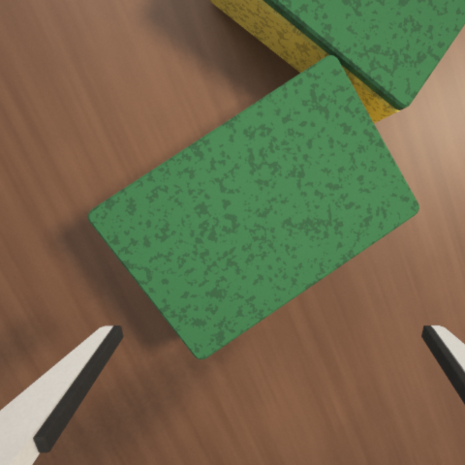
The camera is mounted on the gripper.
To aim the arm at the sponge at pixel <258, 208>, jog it zero inches to the left and one inch up.
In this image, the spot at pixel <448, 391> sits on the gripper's right.
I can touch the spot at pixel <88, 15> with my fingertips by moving three inches to the left, four inches up and three inches forward.
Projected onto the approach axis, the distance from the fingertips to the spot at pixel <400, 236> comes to three inches.
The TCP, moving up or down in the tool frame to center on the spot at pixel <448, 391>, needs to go four inches down.
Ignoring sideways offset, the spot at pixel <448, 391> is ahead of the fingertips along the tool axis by two inches.
